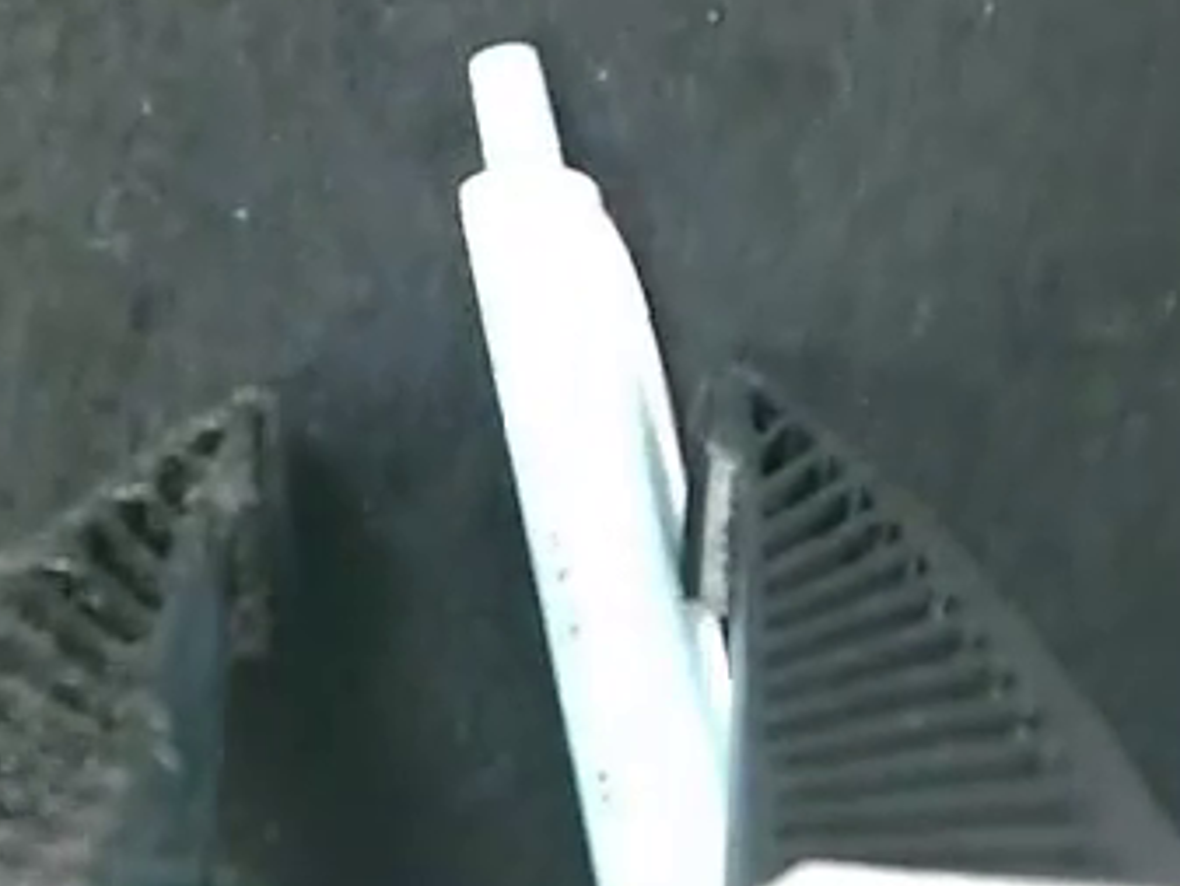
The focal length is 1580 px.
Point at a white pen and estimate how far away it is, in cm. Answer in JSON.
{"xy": [582, 474], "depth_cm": 12.6}
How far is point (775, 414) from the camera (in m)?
0.122
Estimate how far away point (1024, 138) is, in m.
0.134
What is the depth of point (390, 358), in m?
0.130
